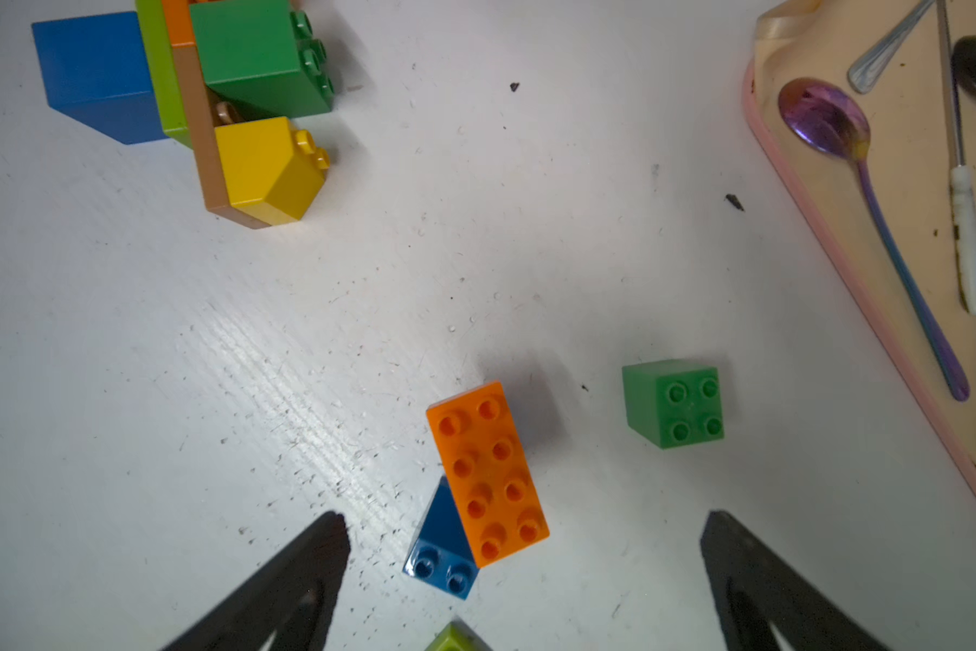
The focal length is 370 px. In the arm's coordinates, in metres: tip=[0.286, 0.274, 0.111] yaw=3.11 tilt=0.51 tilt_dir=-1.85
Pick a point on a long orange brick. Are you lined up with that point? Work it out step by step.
Long orange brick: at (487, 473)
Spot straight below the gripper: (505, 462)
Error right in the image ≈ -0.007 m
Error up in the image ≈ -0.005 m
Image right, in the arm's axes = (cos(yaw), sin(yaw)) = (cos(3.11), sin(3.11)) = (-1.000, 0.032)
Image up, in the arm's axes = (-sin(yaw), cos(yaw)) = (-0.032, -1.000)
Move = error right · image right + error up · image up = -0.007 · (-1.000, 0.032) + (-0.005) · (-0.032, -1.000) = (0.007, 0.005) m
Goal = tip + move = (0.286, 0.274) + (0.007, 0.005) = (0.293, 0.279) m
Distance to move = √(0.007² + 0.005²) = 0.009 m
Lined up (within 0.02 m)? 0.009 < 0.02, so yes
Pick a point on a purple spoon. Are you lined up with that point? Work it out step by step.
Purple spoon: at (822, 121)
Spot straight below the gripper: (505, 462)
Error right in the image ≈ 0.181 m
Error up in the image ≈ 0.161 m
Image right, in the arm's axes = (cos(yaw), sin(yaw)) = (cos(3.11), sin(3.11)) = (-1.000, 0.032)
Image up, in the arm's axes = (-sin(yaw), cos(yaw)) = (-0.032, -1.000)
Move = error right · image right + error up · image up = 0.181 · (-1.000, 0.032) + 0.161 · (-0.032, -1.000) = (-0.186, -0.155) m
Goal = tip + move = (0.286, 0.274) + (-0.186, -0.155) = (0.100, 0.119) m
Distance to move = √((-0.186)² + (-0.155)²) = 0.242 m
Lined up (within 0.02 m)? 0.242 ≥ 0.02, so no
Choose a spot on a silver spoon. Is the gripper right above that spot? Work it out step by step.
Silver spoon: at (885, 53)
Spot straight below the gripper: (505, 462)
Error right in the image ≈ 0.231 m
Error up in the image ≈ 0.207 m
Image right, in the arm's axes = (cos(yaw), sin(yaw)) = (cos(3.11), sin(3.11)) = (-1.000, 0.032)
Image up, in the arm's axes = (-sin(yaw), cos(yaw)) = (-0.032, -1.000)
Move = error right · image right + error up · image up = 0.231 · (-1.000, 0.032) + 0.207 · (-0.032, -1.000) = (-0.238, -0.200) m
Goal = tip + move = (0.286, 0.274) + (-0.238, -0.200) = (0.048, 0.074) m
Distance to move = √((-0.238)² + (-0.200)²) = 0.311 m
Lined up (within 0.02 m)? 0.311 ≥ 0.02, so no
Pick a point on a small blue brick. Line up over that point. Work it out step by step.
Small blue brick: at (442, 555)
Spot straight below the gripper: (505, 462)
Error right in the image ≈ -0.026 m
Error up in the image ≈ -0.046 m
Image right, in the arm's axes = (cos(yaw), sin(yaw)) = (cos(3.11), sin(3.11)) = (-1.000, 0.032)
Image up, in the arm's axes = (-sin(yaw), cos(yaw)) = (-0.032, -1.000)
Move = error right · image right + error up · image up = -0.026 · (-1.000, 0.032) + (-0.046) · (-0.032, -1.000) = (0.027, 0.045) m
Goal = tip + move = (0.286, 0.274) + (0.027, 0.045) = (0.313, 0.319) m
Distance to move = √(0.027² + 0.045²) = 0.052 m
Already lined up (within 0.02 m)? 0.052 ≥ 0.02, so no
